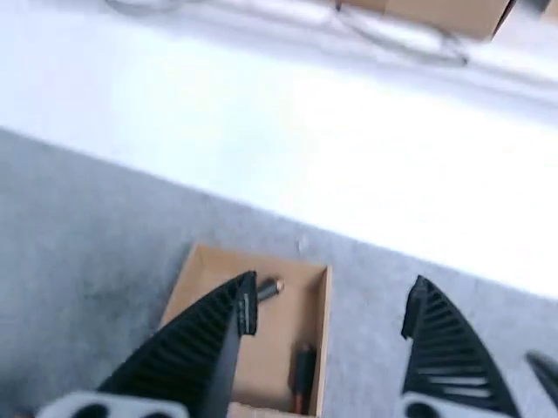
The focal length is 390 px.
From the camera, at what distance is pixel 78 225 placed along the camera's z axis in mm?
477

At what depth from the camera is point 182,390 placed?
7.9 centimetres

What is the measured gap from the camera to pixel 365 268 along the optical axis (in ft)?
1.546

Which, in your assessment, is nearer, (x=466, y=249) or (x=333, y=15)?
(x=333, y=15)

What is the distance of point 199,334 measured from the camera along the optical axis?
0.093 metres

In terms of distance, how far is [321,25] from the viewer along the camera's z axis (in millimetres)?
346

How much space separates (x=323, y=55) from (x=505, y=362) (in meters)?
0.360

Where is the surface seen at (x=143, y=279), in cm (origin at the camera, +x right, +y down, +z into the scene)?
(-16.2, 7.8, 43.7)

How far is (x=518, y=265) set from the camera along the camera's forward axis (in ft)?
1.512

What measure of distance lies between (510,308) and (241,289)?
44.2cm

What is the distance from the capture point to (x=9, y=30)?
1.485 ft

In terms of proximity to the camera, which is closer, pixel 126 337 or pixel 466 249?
pixel 126 337

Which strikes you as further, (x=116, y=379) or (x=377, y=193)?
(x=377, y=193)

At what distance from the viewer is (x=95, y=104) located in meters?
0.493

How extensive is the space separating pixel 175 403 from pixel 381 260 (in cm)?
42.9

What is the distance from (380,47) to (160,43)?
22.1cm

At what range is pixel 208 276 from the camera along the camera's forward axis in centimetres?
44.6

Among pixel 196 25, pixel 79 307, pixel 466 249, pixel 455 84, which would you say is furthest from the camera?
pixel 466 249

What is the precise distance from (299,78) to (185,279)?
22.7 cm

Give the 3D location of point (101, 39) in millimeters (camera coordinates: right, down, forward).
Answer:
(-202, -182, 424)

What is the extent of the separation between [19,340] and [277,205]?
0.311m

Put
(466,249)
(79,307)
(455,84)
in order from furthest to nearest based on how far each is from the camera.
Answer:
(466,249) → (79,307) → (455,84)

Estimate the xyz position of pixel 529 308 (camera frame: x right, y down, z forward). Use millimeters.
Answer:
(275, 114, 453)
